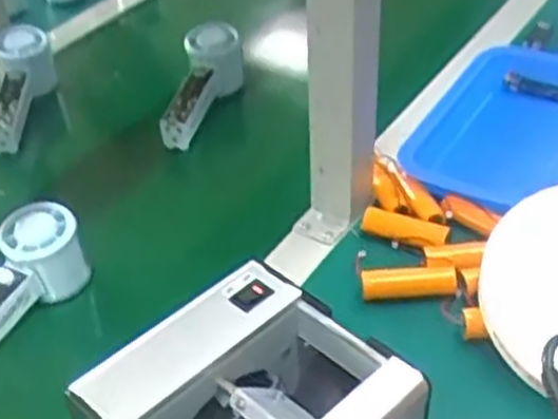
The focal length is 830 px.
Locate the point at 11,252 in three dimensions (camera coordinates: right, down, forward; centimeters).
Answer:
(-20.0, 3.2, 62.6)

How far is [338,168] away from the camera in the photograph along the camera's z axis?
0.677 meters

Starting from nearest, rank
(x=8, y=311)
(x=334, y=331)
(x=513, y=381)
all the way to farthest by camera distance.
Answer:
1. (x=334, y=331)
2. (x=513, y=381)
3. (x=8, y=311)

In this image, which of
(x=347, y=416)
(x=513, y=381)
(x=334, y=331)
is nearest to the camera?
(x=347, y=416)

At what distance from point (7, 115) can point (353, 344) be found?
520mm

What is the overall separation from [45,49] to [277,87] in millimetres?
515

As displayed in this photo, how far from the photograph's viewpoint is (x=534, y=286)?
58.2 centimetres

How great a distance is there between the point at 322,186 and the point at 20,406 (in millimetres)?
307

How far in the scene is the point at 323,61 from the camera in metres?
0.620

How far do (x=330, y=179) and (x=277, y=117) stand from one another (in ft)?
2.226

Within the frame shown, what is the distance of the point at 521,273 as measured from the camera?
0.587m

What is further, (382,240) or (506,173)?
(506,173)

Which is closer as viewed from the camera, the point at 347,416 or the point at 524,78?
the point at 347,416

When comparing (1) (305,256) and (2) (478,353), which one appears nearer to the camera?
(2) (478,353)

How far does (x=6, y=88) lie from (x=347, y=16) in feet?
1.367

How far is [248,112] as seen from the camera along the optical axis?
54.73 inches

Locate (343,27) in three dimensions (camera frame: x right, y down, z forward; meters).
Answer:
(0.045, -0.128, 0.585)

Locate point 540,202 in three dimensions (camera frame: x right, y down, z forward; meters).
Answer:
(0.195, -0.005, 0.613)

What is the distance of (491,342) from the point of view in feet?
1.892

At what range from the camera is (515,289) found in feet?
1.914

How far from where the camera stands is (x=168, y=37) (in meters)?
1.209

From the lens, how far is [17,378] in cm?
68.0
